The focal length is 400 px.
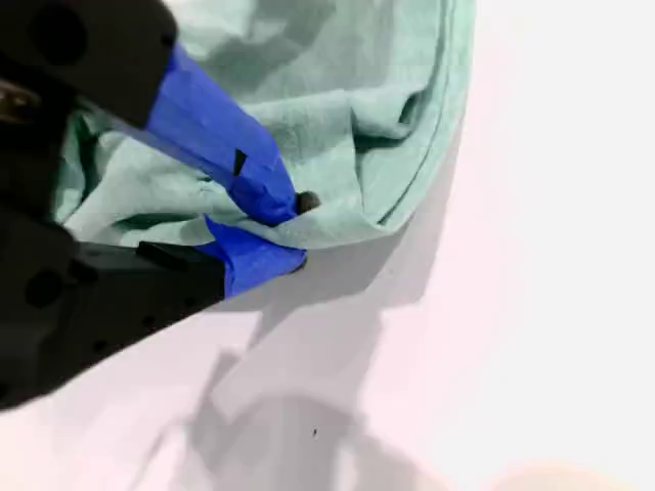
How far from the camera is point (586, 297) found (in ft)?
0.39

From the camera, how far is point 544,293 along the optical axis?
4.93 inches

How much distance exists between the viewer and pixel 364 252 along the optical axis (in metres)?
0.16

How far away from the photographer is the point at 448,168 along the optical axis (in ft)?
0.48

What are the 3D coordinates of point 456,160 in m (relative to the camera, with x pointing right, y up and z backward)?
(0.046, 0.033, -0.146)

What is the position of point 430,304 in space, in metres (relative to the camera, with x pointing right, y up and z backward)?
(0.035, -0.019, -0.143)

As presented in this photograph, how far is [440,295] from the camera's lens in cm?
14.2

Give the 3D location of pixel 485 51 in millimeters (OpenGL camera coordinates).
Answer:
(57, 73, -146)

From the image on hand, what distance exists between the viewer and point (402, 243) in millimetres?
151

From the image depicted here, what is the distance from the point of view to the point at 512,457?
0.399 feet

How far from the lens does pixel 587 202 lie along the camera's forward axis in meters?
0.12

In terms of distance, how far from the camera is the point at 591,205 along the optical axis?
0.12 meters
